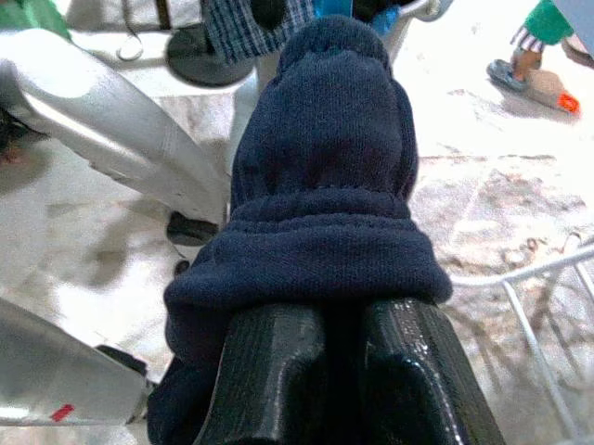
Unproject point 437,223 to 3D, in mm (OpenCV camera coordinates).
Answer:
(382, 14, 1013)

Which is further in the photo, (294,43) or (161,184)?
(161,184)

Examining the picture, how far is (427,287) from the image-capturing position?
6.8 cm

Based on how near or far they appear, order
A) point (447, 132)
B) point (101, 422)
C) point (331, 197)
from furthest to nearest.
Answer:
point (447, 132) → point (101, 422) → point (331, 197)

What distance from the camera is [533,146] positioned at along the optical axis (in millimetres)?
1194

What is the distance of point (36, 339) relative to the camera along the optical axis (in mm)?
342

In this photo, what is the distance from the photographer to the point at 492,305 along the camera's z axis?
93.1cm

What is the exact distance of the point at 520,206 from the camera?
1077mm

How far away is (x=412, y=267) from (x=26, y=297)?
100.4 cm

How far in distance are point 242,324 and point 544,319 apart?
1096 mm

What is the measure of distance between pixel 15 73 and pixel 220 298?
1.083ft

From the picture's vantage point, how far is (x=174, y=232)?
543 millimetres

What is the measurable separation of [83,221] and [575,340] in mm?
1244

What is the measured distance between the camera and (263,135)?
0.294 feet

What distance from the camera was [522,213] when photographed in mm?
1066

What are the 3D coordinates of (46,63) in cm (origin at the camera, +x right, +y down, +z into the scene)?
(-20.4, -12.7, 30.9)

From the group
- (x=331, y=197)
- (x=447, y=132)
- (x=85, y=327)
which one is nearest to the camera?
(x=331, y=197)

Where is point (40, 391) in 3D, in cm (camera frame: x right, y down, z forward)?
(-23.1, 15.7, 34.2)

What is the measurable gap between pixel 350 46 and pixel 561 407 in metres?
0.923

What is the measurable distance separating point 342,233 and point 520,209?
1.189 m

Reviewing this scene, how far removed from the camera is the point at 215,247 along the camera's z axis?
0.250ft

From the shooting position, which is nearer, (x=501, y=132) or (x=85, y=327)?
(x=85, y=327)

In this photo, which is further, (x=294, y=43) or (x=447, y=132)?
(x=447, y=132)
